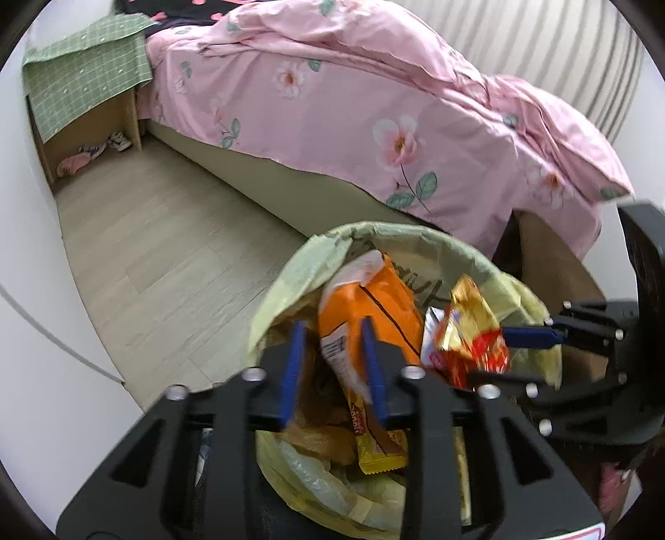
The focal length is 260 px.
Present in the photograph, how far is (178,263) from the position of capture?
2.252ft

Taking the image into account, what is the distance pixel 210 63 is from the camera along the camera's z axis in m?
0.545

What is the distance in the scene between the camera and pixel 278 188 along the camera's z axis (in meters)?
0.715

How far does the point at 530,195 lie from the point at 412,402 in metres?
0.471

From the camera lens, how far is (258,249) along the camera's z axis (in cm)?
77.1

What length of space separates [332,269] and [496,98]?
508mm

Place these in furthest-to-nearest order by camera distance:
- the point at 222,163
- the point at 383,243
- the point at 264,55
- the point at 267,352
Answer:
the point at 222,163
the point at 264,55
the point at 383,243
the point at 267,352

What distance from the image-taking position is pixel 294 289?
0.135 m

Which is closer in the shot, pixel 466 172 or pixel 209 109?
pixel 466 172

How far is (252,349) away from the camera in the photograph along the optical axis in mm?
110

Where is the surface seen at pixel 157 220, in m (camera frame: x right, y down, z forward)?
(-0.622, -0.163, 0.761)

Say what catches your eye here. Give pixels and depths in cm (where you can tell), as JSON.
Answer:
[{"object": "pale yellow-green bag", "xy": [399, 236], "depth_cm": 19.5}, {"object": "orange snack bag", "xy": [369, 303], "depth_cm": 14.6}, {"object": "yellow wrapper", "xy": [380, 452]}, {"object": "green cloth", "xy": [87, 79]}, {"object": "pink floral duvet", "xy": [353, 104], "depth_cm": 44.6}]

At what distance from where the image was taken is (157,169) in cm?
91.6

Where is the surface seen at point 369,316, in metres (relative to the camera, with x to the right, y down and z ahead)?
(0.019, 0.024, 0.118)

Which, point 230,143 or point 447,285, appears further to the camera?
point 230,143

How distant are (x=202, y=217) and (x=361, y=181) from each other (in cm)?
58.0

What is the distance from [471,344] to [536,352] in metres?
0.079

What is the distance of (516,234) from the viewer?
299 millimetres
